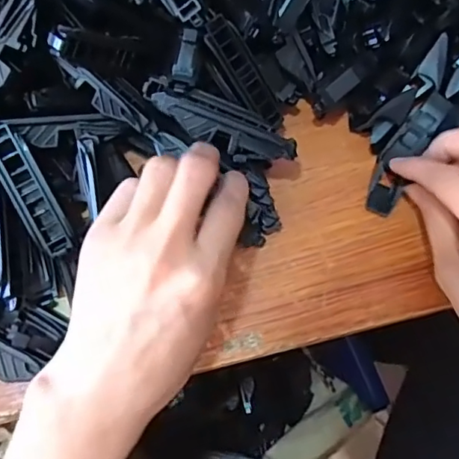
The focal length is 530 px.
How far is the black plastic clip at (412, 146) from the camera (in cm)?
32.6
